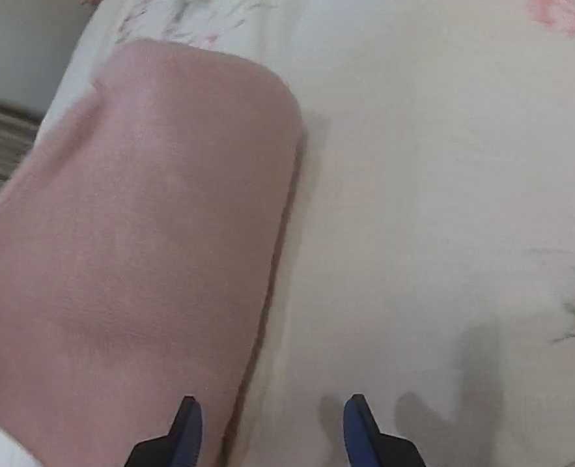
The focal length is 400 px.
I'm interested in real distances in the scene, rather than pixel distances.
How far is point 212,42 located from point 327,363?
353 millimetres

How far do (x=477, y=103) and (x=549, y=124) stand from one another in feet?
0.114

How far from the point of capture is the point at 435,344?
0.449 ft

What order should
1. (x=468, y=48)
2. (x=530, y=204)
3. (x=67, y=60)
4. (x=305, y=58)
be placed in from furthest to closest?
(x=67, y=60)
(x=305, y=58)
(x=468, y=48)
(x=530, y=204)

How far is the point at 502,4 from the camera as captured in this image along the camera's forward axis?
0.534 ft

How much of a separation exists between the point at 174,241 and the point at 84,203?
0.173ft

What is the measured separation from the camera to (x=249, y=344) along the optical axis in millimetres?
195

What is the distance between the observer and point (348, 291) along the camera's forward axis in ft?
0.566

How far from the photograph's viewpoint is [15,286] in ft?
0.595

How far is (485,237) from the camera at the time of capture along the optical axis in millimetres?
137

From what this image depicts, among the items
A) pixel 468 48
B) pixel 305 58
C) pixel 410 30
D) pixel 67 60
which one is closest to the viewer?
pixel 468 48

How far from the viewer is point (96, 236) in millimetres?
177

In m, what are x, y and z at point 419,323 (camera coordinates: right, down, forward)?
(0.051, 0.033, 0.144)

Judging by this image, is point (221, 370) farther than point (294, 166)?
No

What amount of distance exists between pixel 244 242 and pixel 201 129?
0.059 metres

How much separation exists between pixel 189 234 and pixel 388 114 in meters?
0.113

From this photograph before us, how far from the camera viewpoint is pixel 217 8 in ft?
1.355

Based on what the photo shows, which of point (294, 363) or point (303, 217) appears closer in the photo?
point (294, 363)

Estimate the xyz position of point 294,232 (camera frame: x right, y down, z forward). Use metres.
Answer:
(0.004, -0.001, 0.209)

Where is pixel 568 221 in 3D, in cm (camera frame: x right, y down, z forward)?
(9.8, -0.9, 11.5)

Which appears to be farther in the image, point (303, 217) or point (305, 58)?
point (305, 58)

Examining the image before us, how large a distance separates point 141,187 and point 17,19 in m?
1.683

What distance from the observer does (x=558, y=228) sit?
0.384 feet
